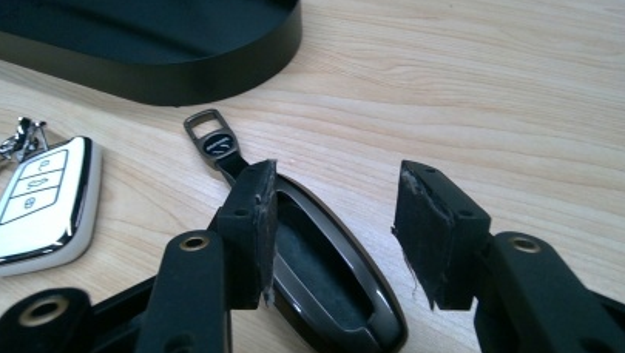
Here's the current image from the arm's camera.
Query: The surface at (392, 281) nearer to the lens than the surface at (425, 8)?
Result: Yes.
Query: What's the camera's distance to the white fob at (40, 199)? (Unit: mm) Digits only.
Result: 144
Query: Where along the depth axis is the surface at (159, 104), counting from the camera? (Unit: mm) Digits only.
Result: 200
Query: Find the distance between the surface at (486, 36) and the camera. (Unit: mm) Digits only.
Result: 243
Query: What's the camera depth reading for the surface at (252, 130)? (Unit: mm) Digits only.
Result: 189
